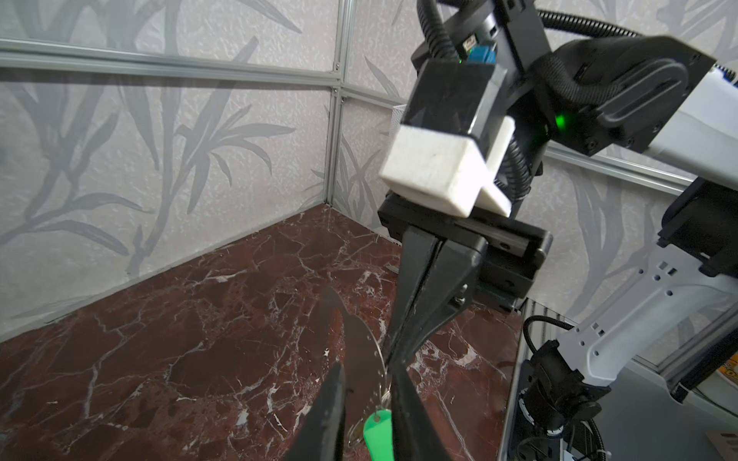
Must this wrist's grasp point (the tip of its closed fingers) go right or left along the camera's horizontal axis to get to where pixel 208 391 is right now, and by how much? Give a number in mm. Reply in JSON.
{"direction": "left", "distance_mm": 251}

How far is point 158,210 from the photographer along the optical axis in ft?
1.843

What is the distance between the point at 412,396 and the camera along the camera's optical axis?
0.075 metres

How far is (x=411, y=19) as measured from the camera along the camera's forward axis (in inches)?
25.92

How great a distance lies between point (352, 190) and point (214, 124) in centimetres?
47.5

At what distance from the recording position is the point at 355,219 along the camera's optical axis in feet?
3.252

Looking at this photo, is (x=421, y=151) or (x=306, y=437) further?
(x=421, y=151)

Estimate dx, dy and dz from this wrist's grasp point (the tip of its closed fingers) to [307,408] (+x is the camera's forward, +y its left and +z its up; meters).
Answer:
(0.319, 0.095, -0.216)

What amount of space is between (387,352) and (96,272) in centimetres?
66.0

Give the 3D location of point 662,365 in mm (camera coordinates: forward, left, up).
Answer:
(585, -667, -287)

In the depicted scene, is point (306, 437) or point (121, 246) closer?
point (306, 437)

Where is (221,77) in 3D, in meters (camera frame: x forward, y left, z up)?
(0.529, 0.299, 0.291)

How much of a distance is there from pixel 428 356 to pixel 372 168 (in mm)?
564

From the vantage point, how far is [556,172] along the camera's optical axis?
587mm

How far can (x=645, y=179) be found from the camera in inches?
19.52

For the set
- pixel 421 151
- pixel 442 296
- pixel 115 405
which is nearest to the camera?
pixel 421 151

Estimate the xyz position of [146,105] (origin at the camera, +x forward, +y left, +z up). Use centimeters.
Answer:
(47.7, 40.9, 21.3)

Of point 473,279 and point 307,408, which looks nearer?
point 473,279

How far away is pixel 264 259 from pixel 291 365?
0.287 metres

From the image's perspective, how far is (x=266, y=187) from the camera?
77.2 cm

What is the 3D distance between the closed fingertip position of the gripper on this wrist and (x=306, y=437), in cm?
3.5

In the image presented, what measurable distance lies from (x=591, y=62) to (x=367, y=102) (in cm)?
69.3

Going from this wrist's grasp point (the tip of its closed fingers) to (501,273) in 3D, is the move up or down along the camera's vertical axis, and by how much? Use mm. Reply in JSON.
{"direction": "up", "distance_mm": 26}

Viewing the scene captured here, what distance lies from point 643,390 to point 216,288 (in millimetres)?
933

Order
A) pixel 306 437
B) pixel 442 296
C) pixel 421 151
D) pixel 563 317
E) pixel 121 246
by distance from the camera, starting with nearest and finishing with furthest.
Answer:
pixel 306 437 < pixel 421 151 < pixel 442 296 < pixel 121 246 < pixel 563 317

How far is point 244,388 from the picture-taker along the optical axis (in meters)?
0.419

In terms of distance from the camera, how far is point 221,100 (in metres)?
0.578
